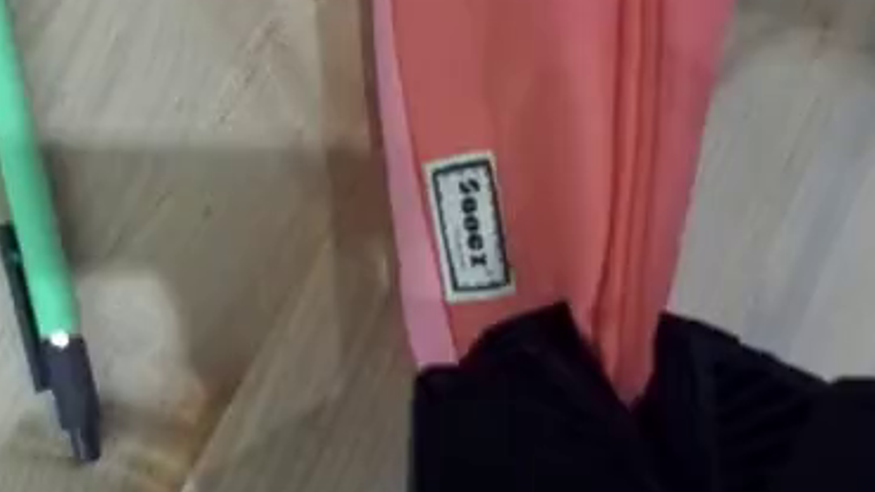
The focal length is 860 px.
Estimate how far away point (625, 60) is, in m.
0.176
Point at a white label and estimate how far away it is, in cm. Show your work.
Location: (462, 176)
Edge pixels: (457, 158), (480, 295)
Span in pixels = √((480 - 457)² + (295 - 158)²) = 139 px
True span ≈ 3.2 cm
Distance = focal length · true span / span in pixels = 860 · 3.2 / 139 = 19.8 cm
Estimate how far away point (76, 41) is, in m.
0.228
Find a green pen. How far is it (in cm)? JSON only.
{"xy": [31, 247], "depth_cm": 21.6}
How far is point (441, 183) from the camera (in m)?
0.203
